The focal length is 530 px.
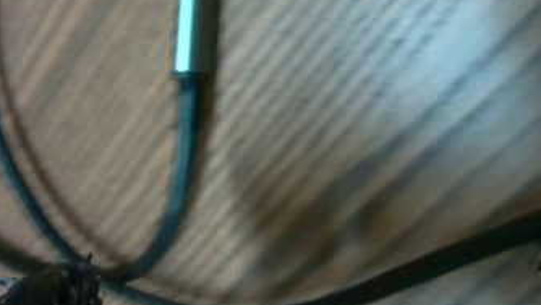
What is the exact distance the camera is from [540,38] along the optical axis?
10.2cm

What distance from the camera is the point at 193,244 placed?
0.155 metres

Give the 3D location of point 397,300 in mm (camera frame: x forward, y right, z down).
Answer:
(129, 31, 36)

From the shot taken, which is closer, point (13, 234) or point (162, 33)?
point (162, 33)

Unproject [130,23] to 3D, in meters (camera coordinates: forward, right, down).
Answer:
(0.149, -0.039, -0.036)

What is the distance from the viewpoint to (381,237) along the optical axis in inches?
5.03

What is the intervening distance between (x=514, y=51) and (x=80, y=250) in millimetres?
141

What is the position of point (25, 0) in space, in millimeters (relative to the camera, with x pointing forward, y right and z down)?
(166, -75, -47)

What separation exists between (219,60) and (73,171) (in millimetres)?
64

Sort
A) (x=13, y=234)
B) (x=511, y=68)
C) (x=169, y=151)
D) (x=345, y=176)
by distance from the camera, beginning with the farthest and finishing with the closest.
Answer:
(x=13, y=234)
(x=169, y=151)
(x=345, y=176)
(x=511, y=68)

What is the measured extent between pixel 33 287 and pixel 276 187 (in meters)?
0.066

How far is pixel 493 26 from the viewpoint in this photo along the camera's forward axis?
106mm

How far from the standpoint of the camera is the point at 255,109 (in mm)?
137

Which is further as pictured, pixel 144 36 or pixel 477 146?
pixel 144 36

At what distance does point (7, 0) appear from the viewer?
0.555 ft

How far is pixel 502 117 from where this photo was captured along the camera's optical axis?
10.9 cm

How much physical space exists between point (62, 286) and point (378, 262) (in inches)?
2.82

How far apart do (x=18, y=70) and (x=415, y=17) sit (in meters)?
0.127

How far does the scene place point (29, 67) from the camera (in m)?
0.171

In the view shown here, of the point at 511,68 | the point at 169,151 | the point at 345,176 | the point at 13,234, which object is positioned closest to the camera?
the point at 511,68

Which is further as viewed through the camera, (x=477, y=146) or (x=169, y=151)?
(x=169, y=151)

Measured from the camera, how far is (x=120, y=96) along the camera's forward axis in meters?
0.156

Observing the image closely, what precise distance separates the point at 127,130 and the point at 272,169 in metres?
0.048
